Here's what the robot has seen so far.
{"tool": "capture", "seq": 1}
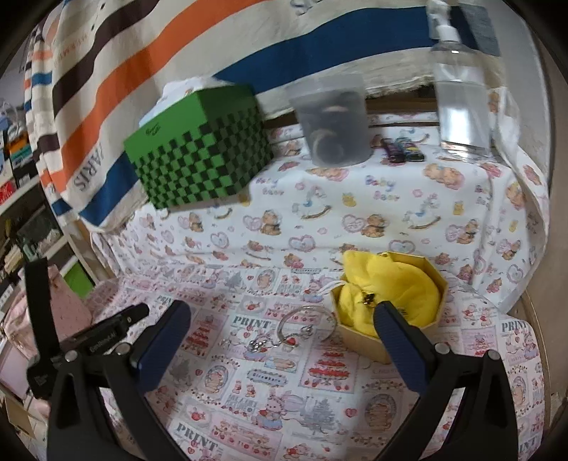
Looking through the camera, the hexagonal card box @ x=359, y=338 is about one hundred seventy-one millimetres away.
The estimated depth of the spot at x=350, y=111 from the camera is one hundred ninety-four millimetres.
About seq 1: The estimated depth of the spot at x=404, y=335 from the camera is seventy-three millimetres.
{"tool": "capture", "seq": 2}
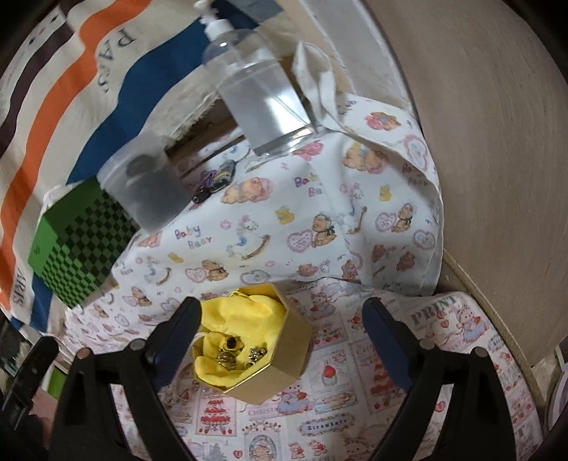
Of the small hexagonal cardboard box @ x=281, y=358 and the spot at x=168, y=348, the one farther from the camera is the small hexagonal cardboard box @ x=281, y=358.
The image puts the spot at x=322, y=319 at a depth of two hundred fourteen millimetres.
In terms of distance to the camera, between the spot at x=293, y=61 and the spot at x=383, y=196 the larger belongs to the spot at x=383, y=196.
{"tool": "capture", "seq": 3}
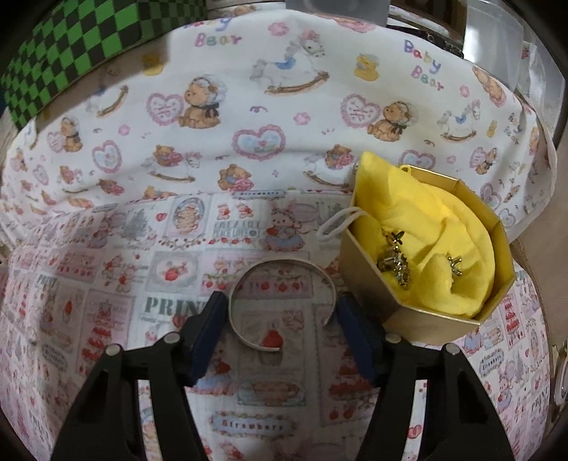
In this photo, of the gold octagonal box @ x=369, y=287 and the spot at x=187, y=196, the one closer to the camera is the gold octagonal box @ x=369, y=287.
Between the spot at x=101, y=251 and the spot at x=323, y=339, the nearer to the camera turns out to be the spot at x=323, y=339.
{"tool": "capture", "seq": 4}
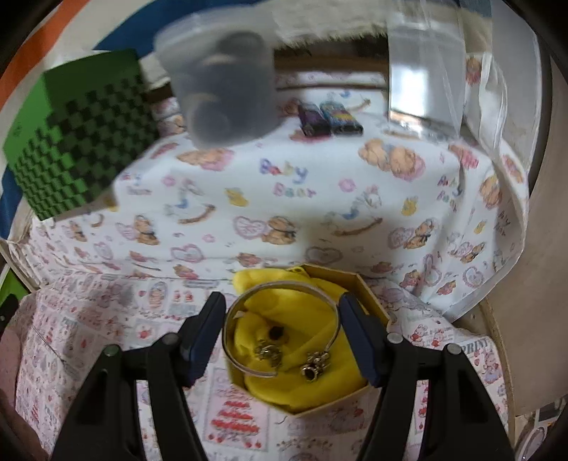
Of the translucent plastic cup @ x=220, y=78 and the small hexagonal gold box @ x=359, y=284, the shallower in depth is the translucent plastic cup.
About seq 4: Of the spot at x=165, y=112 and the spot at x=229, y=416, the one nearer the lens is the spot at x=229, y=416.
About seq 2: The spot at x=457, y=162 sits one hundred twenty-eight millimetres from the camera.
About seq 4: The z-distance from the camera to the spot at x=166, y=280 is two hundred thirty-nine millimetres.
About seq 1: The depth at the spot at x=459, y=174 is one hundred sixty-three millimetres.
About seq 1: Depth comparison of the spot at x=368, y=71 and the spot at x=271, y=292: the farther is the spot at x=271, y=292.
